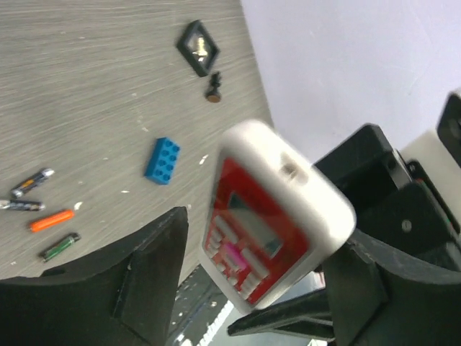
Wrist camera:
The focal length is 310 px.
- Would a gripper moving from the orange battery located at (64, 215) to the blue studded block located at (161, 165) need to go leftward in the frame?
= no
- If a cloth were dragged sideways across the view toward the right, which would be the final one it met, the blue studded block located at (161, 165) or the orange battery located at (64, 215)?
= the blue studded block
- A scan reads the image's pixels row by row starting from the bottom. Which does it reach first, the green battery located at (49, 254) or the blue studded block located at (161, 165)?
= the green battery
